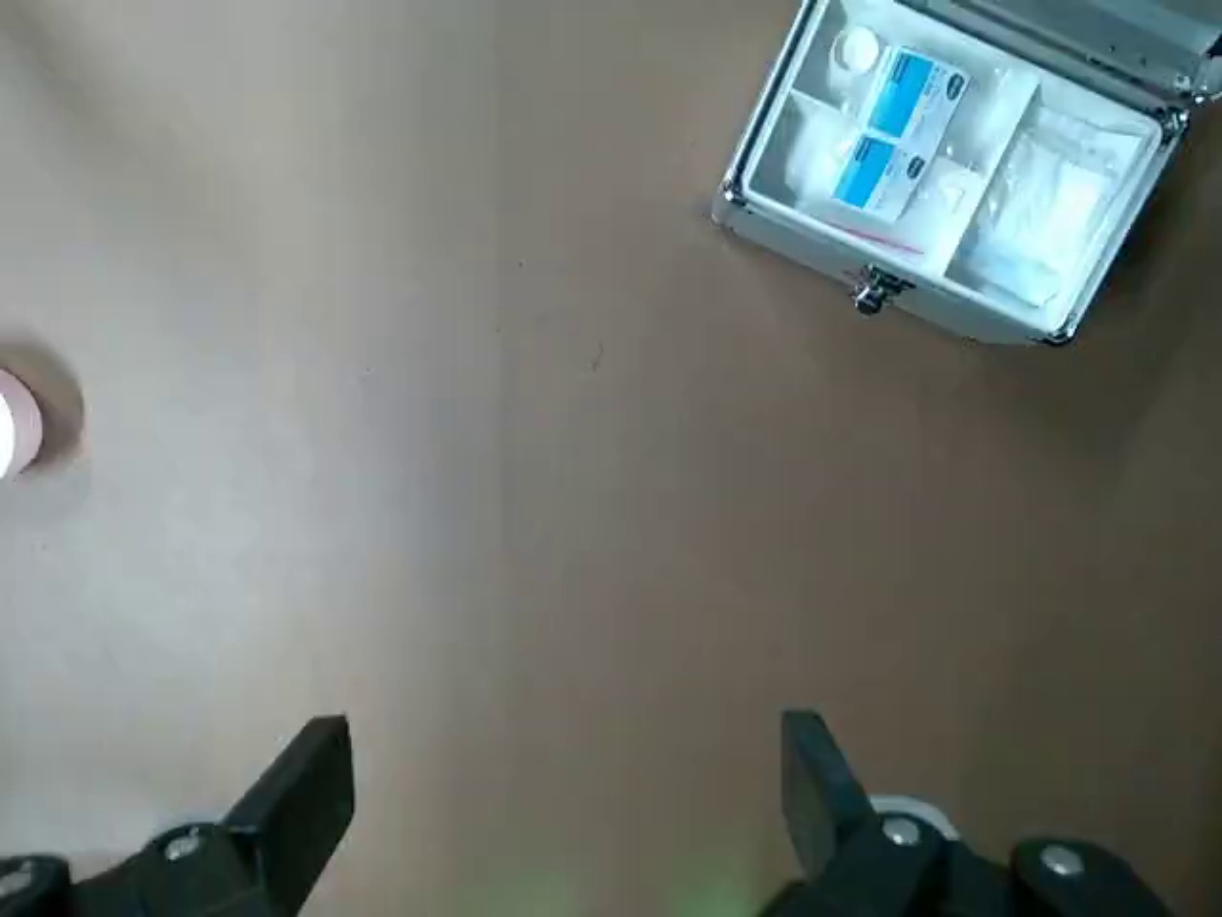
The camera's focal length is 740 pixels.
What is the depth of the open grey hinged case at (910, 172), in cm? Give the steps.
Actual size ≈ 27.8 cm
Opposite edges: (726, 172), (1161, 172)
Size in the image = 1161 − 726 = 435 px
Distance from the camera = focal length × actual size / size in the image = 740 × 27.8 / 435 = 47.3 cm
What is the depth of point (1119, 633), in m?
0.628
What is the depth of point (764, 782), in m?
0.667
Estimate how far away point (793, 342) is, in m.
0.602
